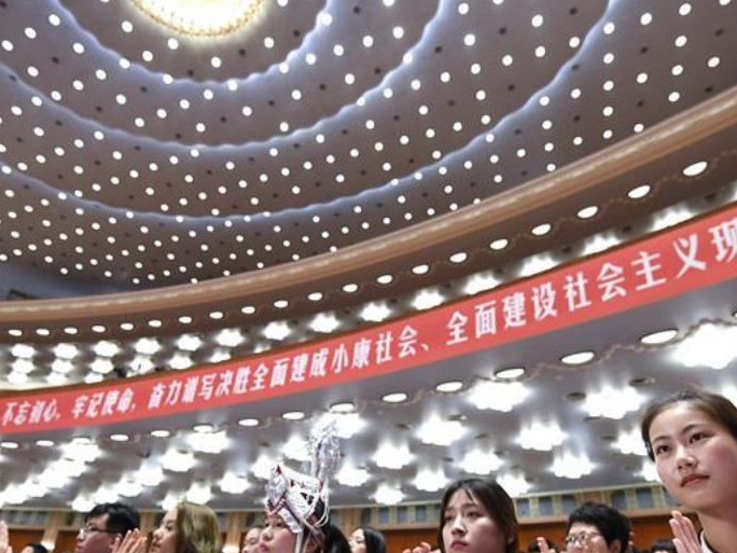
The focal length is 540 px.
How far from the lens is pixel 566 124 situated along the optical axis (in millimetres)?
11325

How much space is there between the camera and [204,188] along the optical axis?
1350cm

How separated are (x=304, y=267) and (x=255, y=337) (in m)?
2.82

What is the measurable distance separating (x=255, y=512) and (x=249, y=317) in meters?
4.46

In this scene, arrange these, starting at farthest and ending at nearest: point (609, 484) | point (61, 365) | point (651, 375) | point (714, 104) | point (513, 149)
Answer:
point (61, 365) > point (513, 149) > point (609, 484) > point (714, 104) > point (651, 375)

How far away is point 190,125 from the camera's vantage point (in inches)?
481

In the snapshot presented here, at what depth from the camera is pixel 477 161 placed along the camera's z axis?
12.3 meters

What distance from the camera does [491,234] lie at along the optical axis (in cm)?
1021

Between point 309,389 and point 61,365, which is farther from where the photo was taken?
point 61,365

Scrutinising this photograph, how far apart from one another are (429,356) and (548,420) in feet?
8.49

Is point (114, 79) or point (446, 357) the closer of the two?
point (446, 357)

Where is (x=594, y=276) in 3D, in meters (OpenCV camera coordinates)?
(2.07, -0.01, 5.26)

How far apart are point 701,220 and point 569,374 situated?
208 centimetres

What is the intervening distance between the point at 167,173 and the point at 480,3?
8.07 m

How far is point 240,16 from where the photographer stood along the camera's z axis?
34.6 feet

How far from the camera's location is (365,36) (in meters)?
10.4

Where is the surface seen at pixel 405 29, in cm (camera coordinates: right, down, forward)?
(66, -464, 1021)

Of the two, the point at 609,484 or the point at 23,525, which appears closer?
the point at 609,484

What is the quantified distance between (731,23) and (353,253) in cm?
754

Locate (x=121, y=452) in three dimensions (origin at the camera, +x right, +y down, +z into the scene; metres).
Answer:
(-4.27, 3.01, 9.08)

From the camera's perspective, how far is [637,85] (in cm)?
1056

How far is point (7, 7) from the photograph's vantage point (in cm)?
987

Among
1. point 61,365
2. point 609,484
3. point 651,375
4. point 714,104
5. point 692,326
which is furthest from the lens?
point 61,365
